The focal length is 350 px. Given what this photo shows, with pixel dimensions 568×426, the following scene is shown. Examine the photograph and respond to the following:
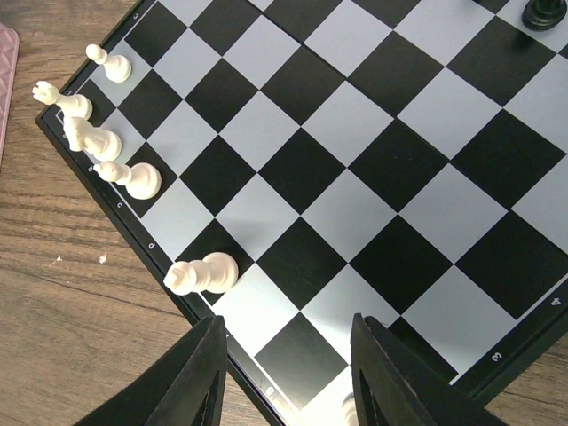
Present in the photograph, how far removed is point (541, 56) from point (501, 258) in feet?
0.29

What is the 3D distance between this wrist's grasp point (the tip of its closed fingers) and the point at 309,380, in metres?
0.07

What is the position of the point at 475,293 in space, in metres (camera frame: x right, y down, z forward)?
(0.081, 0.034, 0.143)

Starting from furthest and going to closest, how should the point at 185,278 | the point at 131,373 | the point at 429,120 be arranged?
1. the point at 131,373
2. the point at 429,120
3. the point at 185,278

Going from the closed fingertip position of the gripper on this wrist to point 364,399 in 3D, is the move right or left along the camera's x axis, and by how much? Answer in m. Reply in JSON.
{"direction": "right", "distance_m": 0.018}

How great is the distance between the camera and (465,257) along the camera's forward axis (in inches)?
5.75

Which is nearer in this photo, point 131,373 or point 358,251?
point 358,251

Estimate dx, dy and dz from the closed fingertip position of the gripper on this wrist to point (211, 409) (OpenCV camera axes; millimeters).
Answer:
(-18, 12, -14)

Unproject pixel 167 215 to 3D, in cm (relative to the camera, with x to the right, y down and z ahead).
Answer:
(-6.1, 0.1, 18.5)

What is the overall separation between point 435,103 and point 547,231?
0.07 meters

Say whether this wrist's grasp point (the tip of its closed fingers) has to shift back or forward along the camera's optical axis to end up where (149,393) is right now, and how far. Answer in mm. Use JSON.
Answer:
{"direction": "back", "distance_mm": 39}

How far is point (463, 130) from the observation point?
153 mm

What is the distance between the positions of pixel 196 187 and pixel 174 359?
125mm

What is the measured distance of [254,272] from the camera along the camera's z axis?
0.553 ft

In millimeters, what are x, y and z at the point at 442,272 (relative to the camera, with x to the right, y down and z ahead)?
(69, 26, 148)

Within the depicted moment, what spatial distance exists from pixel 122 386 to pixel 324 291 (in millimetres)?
134

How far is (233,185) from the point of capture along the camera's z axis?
0.18 meters

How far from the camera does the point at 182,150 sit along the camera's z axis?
0.617ft

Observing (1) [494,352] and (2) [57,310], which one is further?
(2) [57,310]

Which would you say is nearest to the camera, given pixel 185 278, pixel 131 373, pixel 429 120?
pixel 185 278

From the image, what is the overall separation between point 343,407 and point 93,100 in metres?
0.22

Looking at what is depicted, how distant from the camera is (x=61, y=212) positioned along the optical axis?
225 mm

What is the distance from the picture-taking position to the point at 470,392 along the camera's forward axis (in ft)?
0.46

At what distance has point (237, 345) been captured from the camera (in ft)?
0.55

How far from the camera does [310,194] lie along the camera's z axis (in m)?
0.17

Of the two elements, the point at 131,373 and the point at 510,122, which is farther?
the point at 131,373

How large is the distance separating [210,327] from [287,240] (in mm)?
87
